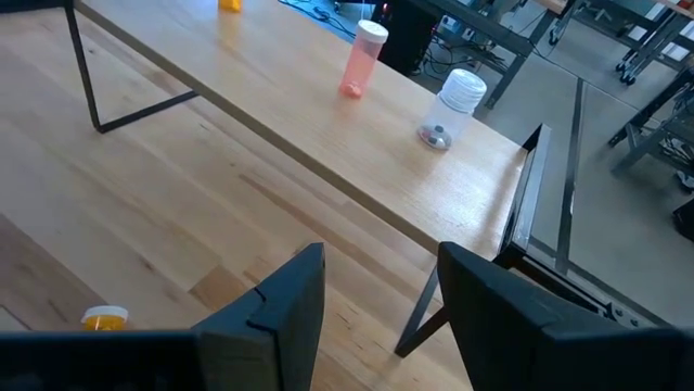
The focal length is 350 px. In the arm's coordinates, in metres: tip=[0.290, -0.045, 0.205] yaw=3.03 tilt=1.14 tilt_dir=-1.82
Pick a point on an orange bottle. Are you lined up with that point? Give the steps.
Orange bottle: pixel (104, 318)
Going straight down, the gripper lands: below the picture
Gap right in the picture ≈ -0.141 m
Gap up in the picture ≈ 0.047 m
Picture right, in the arm's axes = (cos(yaw), sin(yaw)) = (cos(3.03), sin(3.03)) = (-0.994, 0.111)
Picture up, in the arm's axes = (-sin(yaw), cos(yaw)) = (-0.111, -0.994)
Move = gap right × picture right + gap up × picture up = -0.141 × (-0.994, 0.111) + 0.047 × (-0.111, -0.994) = (0.135, -0.062) m
Goal = tip + move = (0.290, -0.045) + (0.135, -0.062) = (0.425, -0.107) m
Distance to move = √(0.135² + (-0.062)²) = 0.149 m
Lined up (within 0.02 m)? 0.149 ≥ 0.02, so no
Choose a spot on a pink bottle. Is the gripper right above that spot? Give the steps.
Pink bottle: pixel (372, 33)
Going straight down, the gripper lands: below the picture
Gap right in the picture ≈ 0.009 m
Gap up in the picture ≈ 0.226 m
Picture right, in the arm's axes = (cos(yaw), sin(yaw)) = (cos(3.03), sin(3.03)) = (-0.994, 0.111)
Picture up, in the arm's axes = (-sin(yaw), cos(yaw)) = (-0.111, -0.994)
Move = gap right × picture right + gap up × picture up = 0.009 × (-0.994, 0.111) + 0.226 × (-0.111, -0.994) = (-0.034, -0.224) m
Goal = tip + move = (0.290, -0.045) + (-0.034, -0.224) = (0.256, -0.269) m
Distance to move = √((-0.034)² + (-0.224)²) = 0.227 m
Lined up (within 0.02 m)? 0.227 ≥ 0.02, so no
